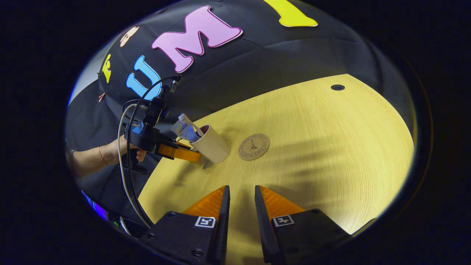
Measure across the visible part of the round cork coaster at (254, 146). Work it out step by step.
Physical size ≈ 8.9 cm
Edge pixels: (239, 154), (269, 139)
Apparent size = √((269 - 239)² + (154 - 139)²) = 34 px
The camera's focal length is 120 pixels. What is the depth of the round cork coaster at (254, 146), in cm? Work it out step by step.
Distance from the camera = focal length · physical size / apparent size = 120 · 8.9 / 34 = 31.4 cm
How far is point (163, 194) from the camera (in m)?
0.353
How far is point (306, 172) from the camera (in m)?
0.170
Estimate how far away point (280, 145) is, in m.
0.254
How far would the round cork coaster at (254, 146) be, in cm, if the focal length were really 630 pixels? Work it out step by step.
Distance from the camera = focal length · physical size / apparent size = 630 · 8.9 / 34 = 164.9 cm
